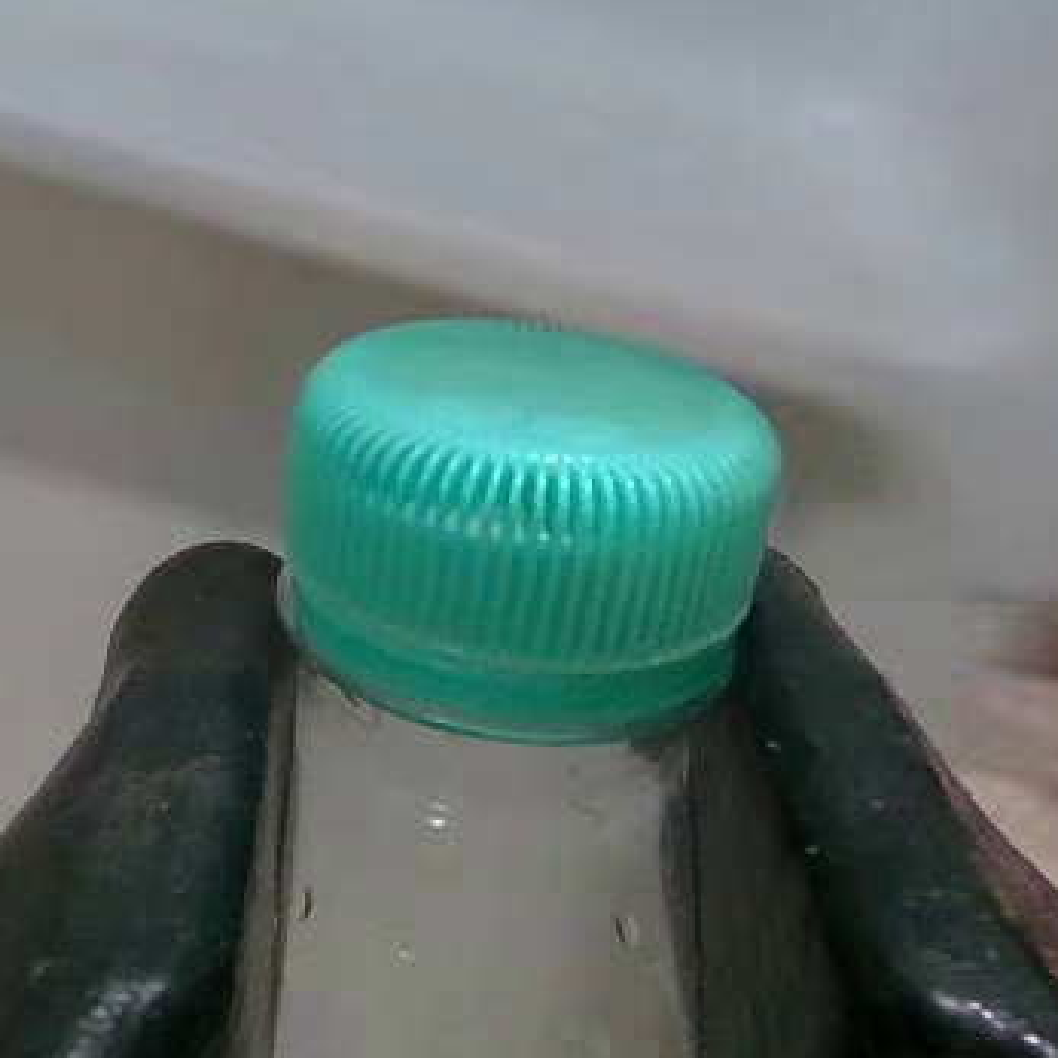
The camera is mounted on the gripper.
Q: The green ribbed cap — how wide is it in reality? No need to be exact. Tell me briefly.
A: Best guess: 3 cm.
Q: i need the depth for the green ribbed cap
No need to be exact. Tell me briefly.
A: Roughly 7 cm.
